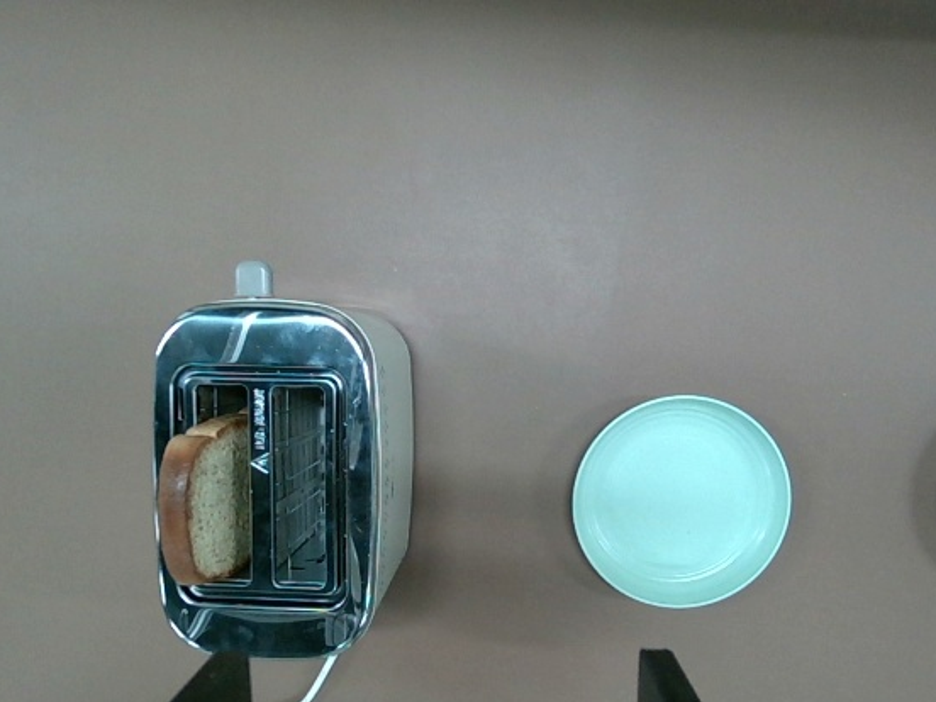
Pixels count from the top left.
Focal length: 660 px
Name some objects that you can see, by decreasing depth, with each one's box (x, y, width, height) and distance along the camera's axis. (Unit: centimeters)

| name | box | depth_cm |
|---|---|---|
| mint green plate | [573, 395, 219, 214] | 61.3 |
| silver toaster | [154, 261, 260, 397] | 43.4 |
| bread slice | [158, 414, 93, 171] | 41.6 |

